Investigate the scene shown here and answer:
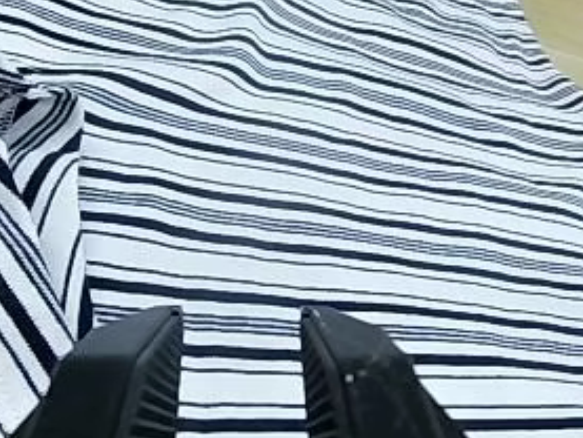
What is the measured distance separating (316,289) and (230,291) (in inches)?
1.16

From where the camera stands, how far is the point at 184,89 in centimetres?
21.8

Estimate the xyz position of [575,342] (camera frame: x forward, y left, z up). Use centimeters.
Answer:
(22.9, -10.2, -4.5)

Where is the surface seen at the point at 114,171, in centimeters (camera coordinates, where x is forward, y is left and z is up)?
(18.3, 5.1, 1.3)

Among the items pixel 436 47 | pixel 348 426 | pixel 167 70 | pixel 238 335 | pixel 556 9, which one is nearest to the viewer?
pixel 348 426

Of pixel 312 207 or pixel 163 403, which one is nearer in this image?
pixel 163 403

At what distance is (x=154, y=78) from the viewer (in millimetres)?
214

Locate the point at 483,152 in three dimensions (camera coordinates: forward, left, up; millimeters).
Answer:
(281, -81, 27)

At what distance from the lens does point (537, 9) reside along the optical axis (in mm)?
391

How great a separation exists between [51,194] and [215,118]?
0.236ft

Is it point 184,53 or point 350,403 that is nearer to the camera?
point 350,403

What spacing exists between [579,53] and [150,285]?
317mm

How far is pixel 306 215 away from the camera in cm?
20.9

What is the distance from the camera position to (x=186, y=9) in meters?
0.24

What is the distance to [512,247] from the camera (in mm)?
250

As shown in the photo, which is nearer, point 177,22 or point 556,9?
point 177,22

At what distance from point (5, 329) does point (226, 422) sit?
5.5 centimetres

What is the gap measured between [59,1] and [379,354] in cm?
18.9

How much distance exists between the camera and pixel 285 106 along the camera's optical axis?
239mm

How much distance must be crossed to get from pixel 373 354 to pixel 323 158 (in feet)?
0.53

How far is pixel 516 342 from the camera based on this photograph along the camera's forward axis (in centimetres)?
21.6

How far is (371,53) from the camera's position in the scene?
289 mm

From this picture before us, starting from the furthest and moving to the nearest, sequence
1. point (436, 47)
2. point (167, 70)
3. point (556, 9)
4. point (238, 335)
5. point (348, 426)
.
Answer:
point (556, 9)
point (436, 47)
point (167, 70)
point (238, 335)
point (348, 426)
